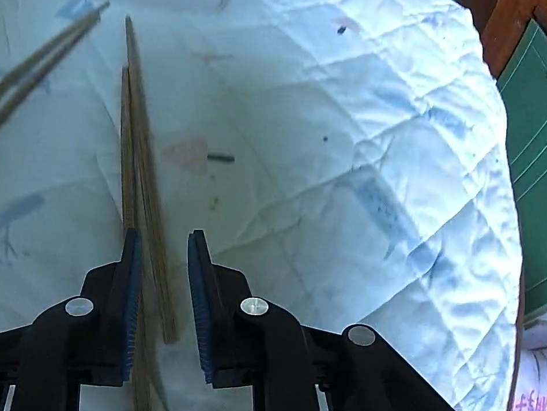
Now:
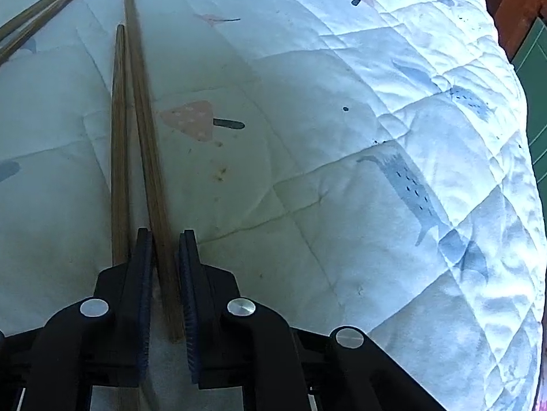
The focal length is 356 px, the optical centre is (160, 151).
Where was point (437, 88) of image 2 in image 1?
[415, 111]
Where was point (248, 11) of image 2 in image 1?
[240, 47]
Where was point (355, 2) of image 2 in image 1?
[341, 30]
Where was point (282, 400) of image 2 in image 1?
on the gripper
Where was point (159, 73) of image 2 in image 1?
[161, 112]
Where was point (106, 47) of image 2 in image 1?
[113, 88]
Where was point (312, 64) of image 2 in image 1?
[297, 97]
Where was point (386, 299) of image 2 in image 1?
[356, 305]
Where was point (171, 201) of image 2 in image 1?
[173, 226]
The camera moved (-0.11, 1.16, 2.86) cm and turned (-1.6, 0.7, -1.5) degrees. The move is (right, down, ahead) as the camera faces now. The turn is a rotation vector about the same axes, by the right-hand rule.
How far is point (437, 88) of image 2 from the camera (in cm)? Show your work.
Match in image 1: (415, 111)
Lens distortion: too large to triangulate
Depth ≈ 18.2 cm
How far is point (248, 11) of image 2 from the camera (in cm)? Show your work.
Match in image 1: (240, 47)
Lens distortion: too large to triangulate
Depth ≈ 22.3 cm
